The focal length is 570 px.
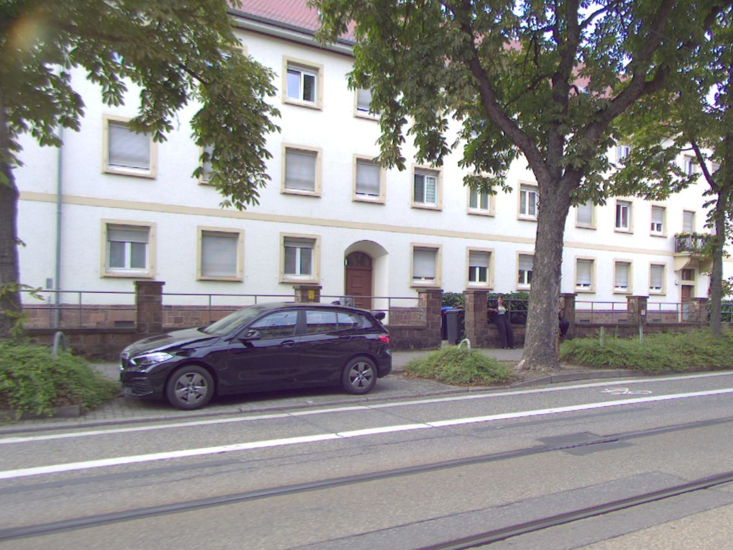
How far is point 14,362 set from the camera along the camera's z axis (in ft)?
25.2

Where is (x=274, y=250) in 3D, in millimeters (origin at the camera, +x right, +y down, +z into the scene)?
(-3133, -817, 19972)

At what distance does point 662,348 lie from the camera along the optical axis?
42.7 feet

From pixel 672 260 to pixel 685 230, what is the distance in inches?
66.6

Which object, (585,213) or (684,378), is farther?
(585,213)

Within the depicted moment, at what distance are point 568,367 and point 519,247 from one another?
46.8 ft

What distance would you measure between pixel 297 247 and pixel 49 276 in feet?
24.8

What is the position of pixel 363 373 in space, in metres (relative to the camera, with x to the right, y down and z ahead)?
(-0.05, 1.58, 9.44)

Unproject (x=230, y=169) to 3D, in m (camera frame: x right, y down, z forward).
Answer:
(-2.47, -1.84, 10.69)

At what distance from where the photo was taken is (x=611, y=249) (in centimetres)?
2774

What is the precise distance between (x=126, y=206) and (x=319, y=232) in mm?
6290

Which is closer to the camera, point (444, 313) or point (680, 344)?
point (680, 344)

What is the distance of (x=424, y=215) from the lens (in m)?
22.8

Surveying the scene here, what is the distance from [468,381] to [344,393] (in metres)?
2.52

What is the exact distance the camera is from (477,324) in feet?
53.8

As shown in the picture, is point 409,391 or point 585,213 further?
point 585,213

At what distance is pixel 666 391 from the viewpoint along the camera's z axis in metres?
9.14

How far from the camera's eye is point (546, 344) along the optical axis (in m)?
11.9

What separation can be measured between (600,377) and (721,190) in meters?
7.49

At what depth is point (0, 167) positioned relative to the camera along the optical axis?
26.1ft

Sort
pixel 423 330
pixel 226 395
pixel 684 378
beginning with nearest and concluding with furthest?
pixel 226 395
pixel 684 378
pixel 423 330

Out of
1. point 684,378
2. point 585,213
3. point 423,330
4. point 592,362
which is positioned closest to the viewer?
point 684,378

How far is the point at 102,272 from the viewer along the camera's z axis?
17.6m
